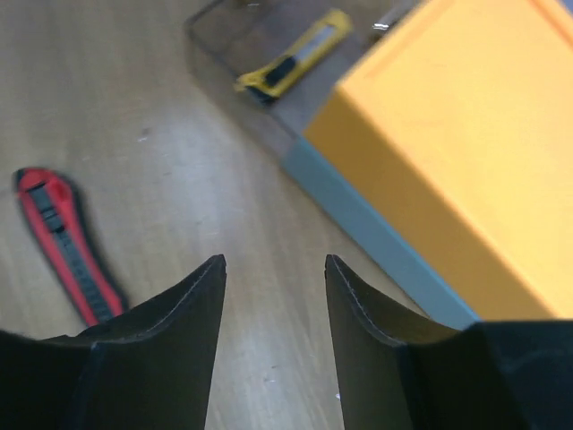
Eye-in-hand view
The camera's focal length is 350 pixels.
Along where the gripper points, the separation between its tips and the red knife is 0.067 m.
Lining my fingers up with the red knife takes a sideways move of 0.155 m to the left.
